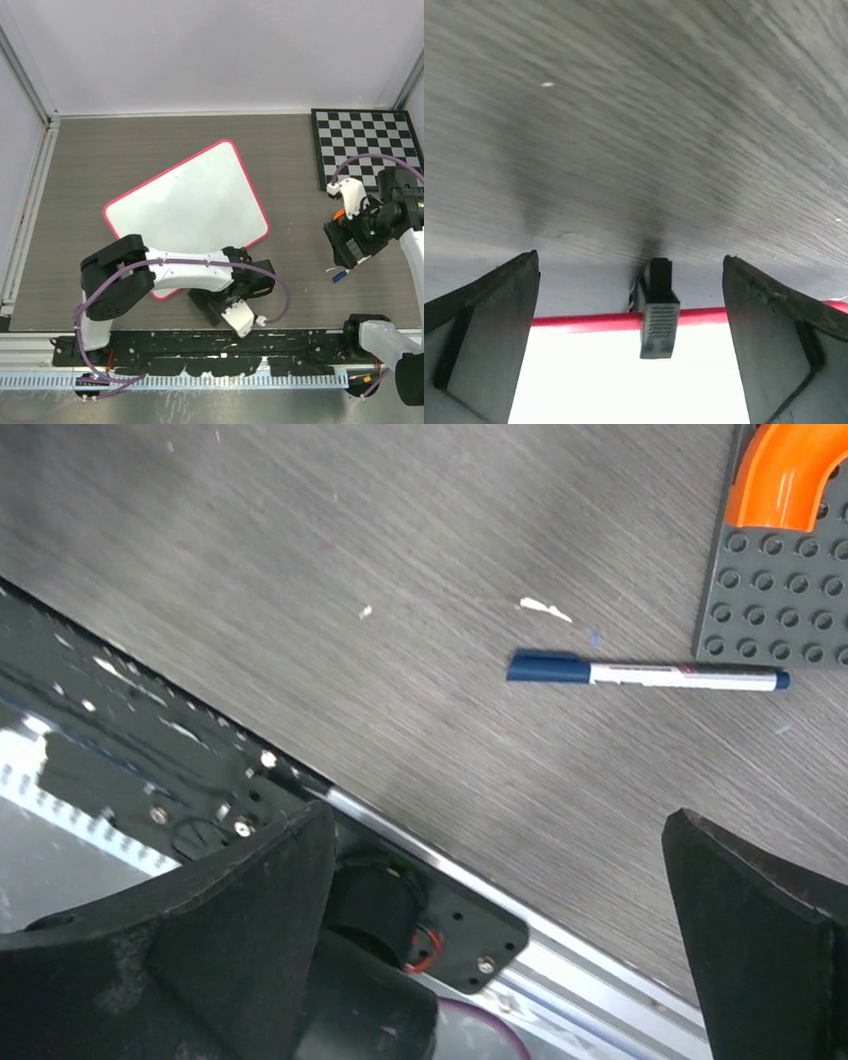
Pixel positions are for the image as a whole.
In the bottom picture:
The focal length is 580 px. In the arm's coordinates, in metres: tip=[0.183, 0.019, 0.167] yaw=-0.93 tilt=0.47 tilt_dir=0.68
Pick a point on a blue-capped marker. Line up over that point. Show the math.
Blue-capped marker: pixel (645, 673)
Where the gripper would land: (508, 663)
Error right in the image ≈ 0.069 m
Error up in the image ≈ -0.005 m
Image right, in the arm's axes = (cos(yaw), sin(yaw)) = (cos(-0.93), sin(-0.93)) = (0.598, -0.802)
Image up, in the arm's axes = (-sin(yaw), cos(yaw)) = (0.802, 0.598)
Move = error right × image right + error up × image up = 0.069 × (0.598, -0.802) + (-0.005) × (0.802, 0.598) = (0.037, -0.058) m
New position = tip + move = (0.183, 0.019) + (0.037, -0.058) = (0.220, -0.039) m
Length of the move = √(0.037² + (-0.058)²) = 0.069 m
Lined up before moving (within 0.02 m)? 0.069 ≥ 0.02, so no
